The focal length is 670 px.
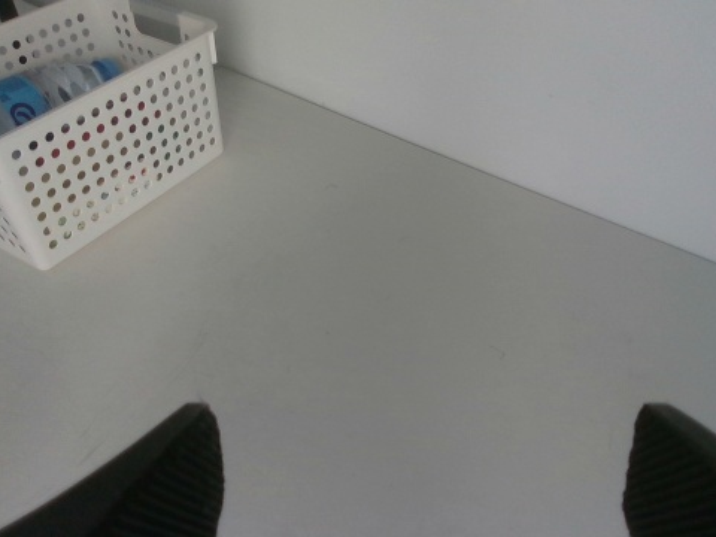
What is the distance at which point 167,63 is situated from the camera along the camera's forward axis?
0.624 meters

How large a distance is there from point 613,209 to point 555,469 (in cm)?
28.9

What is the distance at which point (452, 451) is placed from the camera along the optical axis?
484mm

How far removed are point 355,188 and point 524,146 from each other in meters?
0.179

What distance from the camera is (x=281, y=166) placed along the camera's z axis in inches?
29.44

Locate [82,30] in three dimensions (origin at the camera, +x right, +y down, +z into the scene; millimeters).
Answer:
(-292, -253, 738)

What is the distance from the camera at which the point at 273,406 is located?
519 millimetres

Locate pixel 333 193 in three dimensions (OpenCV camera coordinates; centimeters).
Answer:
(-2.6, -7.9, 70.9)

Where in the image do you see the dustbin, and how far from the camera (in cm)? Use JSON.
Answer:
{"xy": [93, 149], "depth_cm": 59.9}

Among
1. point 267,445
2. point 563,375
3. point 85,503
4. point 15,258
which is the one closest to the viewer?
point 85,503

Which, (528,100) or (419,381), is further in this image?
(528,100)

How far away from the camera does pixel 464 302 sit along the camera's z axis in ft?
1.932

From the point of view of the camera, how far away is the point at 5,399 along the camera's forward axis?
21.08 inches

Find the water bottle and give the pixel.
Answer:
(18, 102)

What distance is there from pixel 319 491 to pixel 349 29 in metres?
0.481

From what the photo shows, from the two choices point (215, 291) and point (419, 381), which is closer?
point (419, 381)

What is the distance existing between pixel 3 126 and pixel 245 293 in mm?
291

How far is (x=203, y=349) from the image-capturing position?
563 millimetres

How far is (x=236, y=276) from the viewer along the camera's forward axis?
2.048ft
